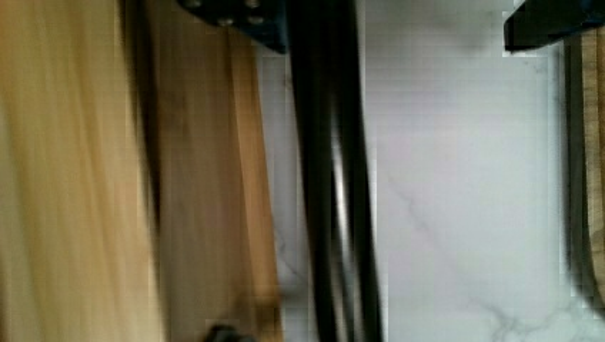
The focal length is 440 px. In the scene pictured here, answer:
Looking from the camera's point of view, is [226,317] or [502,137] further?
[502,137]

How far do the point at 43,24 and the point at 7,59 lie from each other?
1.1cm

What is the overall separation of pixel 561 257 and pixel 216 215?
16.2cm

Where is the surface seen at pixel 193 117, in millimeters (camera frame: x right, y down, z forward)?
(-38, -16, 145)

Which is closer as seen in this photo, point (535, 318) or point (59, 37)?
point (59, 37)

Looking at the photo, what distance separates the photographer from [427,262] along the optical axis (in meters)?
0.218

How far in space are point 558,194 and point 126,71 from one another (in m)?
0.195

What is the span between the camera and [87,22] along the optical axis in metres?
0.094

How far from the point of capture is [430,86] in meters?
0.210

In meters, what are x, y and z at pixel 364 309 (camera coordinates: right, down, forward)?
(0.017, 0.044, 0.135)

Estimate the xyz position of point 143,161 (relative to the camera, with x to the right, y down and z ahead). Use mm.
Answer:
(-36, -1, 96)

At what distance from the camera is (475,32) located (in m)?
0.206

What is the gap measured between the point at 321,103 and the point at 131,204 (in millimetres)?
61

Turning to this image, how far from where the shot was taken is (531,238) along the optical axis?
0.210 meters

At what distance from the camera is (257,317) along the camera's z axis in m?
0.202

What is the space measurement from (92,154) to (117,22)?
29 mm

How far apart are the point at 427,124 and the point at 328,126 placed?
9.6 cm

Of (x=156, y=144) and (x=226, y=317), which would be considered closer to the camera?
(x=156, y=144)

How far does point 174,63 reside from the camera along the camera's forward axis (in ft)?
0.438

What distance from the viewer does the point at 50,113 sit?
0.096m

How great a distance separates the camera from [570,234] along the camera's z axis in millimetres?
207

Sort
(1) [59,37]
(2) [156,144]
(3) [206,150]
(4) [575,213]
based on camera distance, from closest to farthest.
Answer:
1. (1) [59,37]
2. (2) [156,144]
3. (3) [206,150]
4. (4) [575,213]

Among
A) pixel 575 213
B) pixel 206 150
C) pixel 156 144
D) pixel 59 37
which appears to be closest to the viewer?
pixel 59 37
